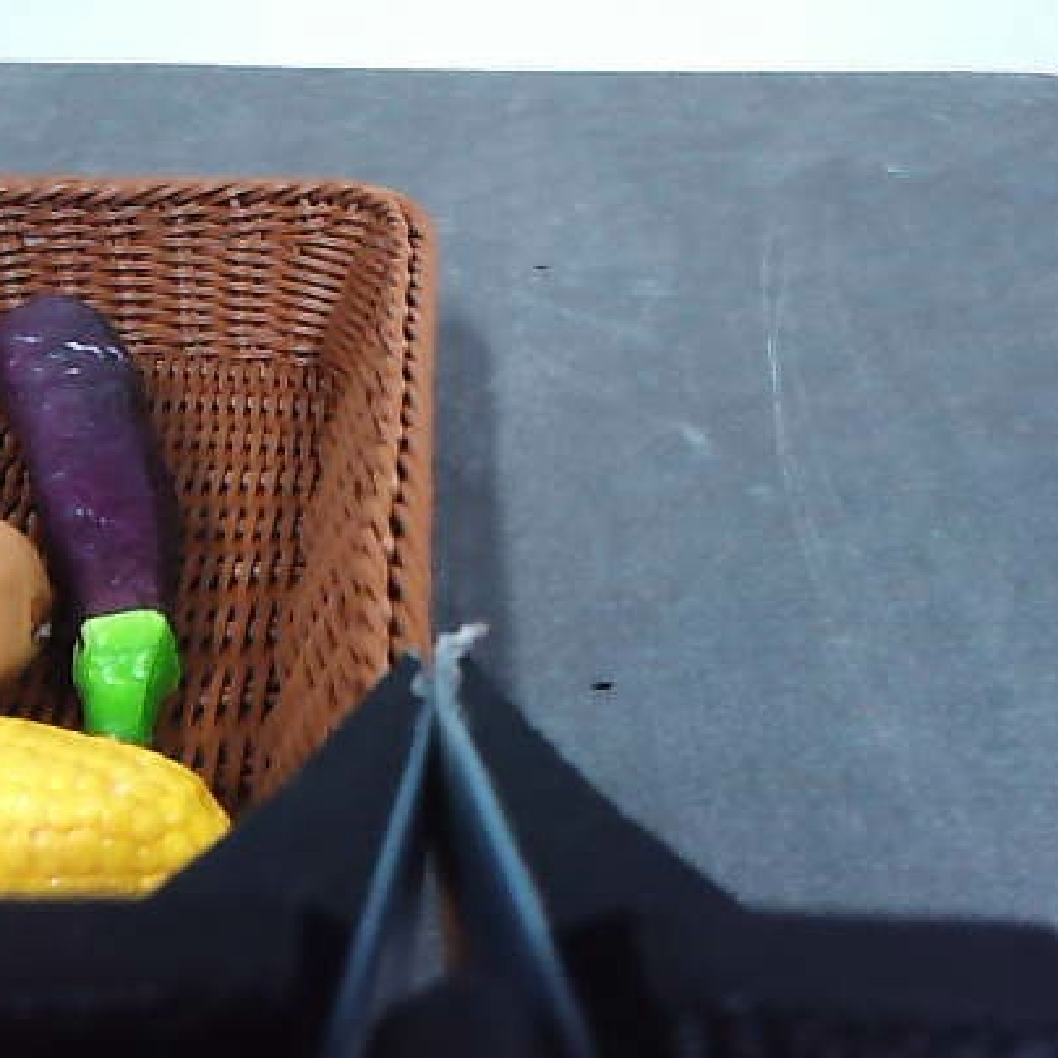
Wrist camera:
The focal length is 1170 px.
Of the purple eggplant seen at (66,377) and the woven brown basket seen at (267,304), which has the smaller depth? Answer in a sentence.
Of the purple eggplant seen at (66,377) and the woven brown basket seen at (267,304), the shallower in depth is the purple eggplant.
